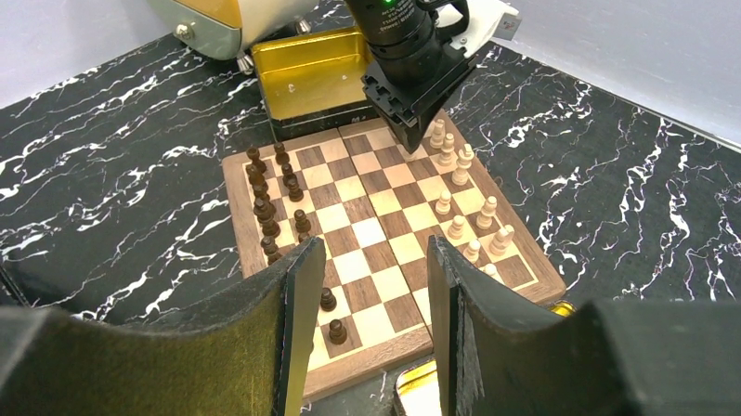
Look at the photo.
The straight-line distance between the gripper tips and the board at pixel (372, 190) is thirty centimetres.
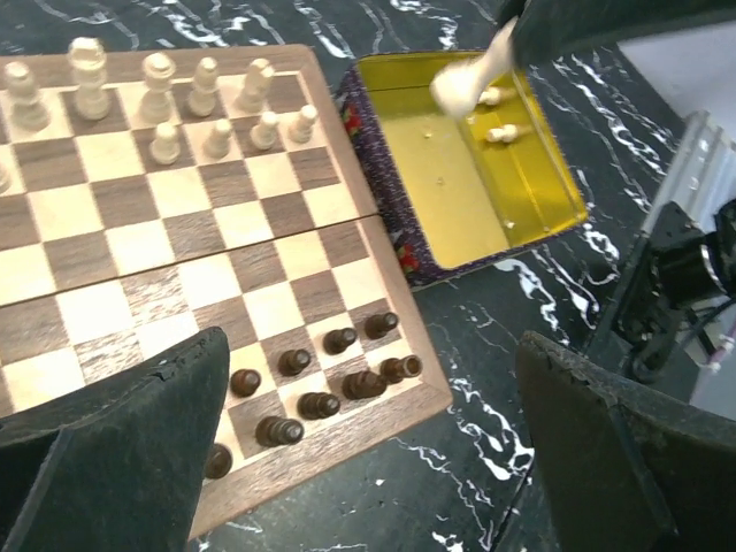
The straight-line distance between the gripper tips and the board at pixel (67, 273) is twenty centimetres.
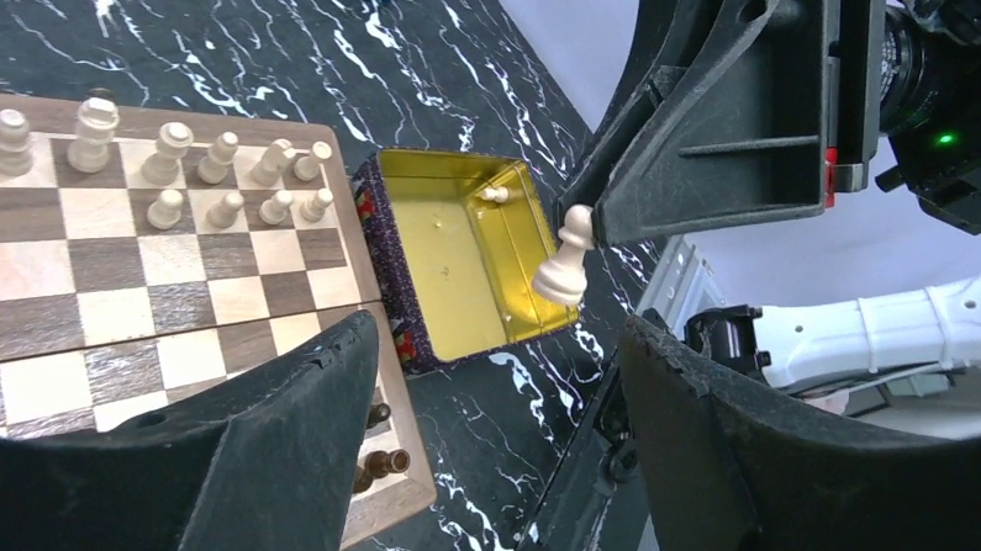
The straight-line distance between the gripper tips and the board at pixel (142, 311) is twenty-three centimetres.
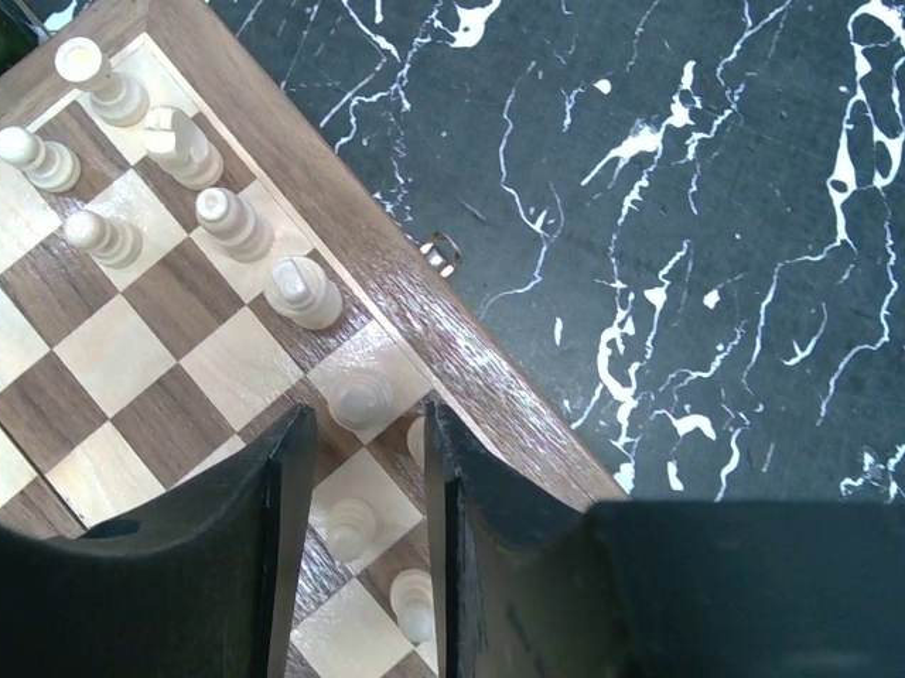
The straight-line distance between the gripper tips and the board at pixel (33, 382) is thirteen centimetres.
